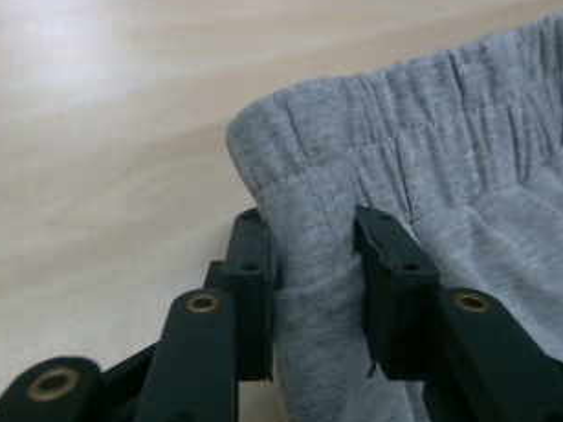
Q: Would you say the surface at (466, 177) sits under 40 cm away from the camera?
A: Yes.
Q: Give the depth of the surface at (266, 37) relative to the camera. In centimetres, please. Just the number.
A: 21.4
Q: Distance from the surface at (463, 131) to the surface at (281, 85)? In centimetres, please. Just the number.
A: 8.9
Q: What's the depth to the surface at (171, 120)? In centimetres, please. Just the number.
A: 17.7
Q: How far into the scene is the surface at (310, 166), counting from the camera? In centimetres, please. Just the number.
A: 10.1
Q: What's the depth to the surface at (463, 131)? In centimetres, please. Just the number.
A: 15.8
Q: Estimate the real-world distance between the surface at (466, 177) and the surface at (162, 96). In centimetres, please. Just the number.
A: 13.7
